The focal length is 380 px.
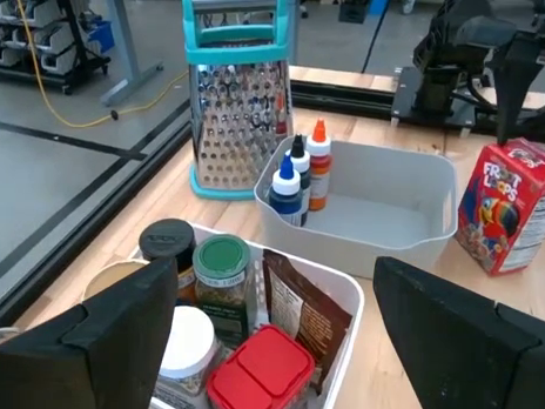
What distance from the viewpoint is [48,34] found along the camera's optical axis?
253.0 cm

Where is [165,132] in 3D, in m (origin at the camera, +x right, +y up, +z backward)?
(-0.676, 0.451, -2.339)

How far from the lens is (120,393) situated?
0.068 m

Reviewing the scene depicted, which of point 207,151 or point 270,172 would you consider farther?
point 207,151

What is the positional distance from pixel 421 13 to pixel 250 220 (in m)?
4.178

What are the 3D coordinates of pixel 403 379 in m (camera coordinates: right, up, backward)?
(0.111, -0.149, -0.330)

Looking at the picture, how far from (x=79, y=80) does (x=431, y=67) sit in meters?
2.905

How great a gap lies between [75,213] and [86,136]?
741 millimetres

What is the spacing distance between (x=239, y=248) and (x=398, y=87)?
54.1cm

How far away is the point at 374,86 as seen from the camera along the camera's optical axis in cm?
76.2

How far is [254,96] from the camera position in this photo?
0.438 m

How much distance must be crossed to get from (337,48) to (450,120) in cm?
282.3

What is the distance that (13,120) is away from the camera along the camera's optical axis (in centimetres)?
246.1

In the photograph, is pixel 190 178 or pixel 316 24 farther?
pixel 316 24

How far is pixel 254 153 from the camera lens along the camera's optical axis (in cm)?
47.9

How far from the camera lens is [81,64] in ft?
9.186

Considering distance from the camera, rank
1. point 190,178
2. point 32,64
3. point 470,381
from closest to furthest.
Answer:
point 470,381
point 190,178
point 32,64

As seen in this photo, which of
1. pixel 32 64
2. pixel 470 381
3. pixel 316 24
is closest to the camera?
pixel 470 381

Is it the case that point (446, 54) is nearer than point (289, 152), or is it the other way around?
point (289, 152)

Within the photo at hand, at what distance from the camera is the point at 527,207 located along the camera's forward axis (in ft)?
1.173

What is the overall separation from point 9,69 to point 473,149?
10.864 feet

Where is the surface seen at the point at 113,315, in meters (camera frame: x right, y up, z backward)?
(-0.029, -0.021, -0.068)

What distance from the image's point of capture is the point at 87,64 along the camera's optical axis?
2.835 metres
